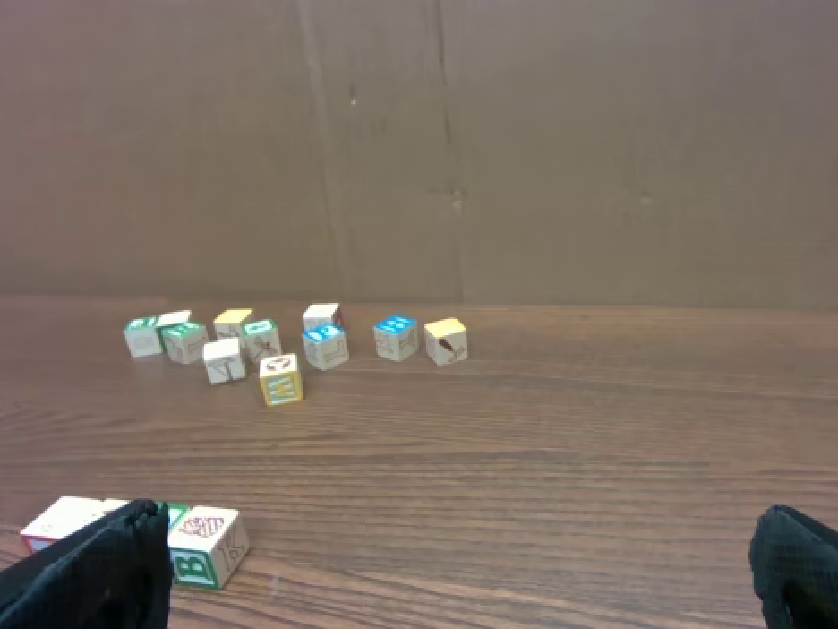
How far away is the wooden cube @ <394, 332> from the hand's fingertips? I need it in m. ~0.443 m
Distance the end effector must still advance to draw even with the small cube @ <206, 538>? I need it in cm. ~16.3 cm
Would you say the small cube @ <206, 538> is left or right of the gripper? left
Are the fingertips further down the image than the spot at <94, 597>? no
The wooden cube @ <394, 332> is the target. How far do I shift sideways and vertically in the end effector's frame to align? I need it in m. 0.076 m to the left and 0.159 m down
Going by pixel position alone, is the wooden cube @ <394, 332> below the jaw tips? no
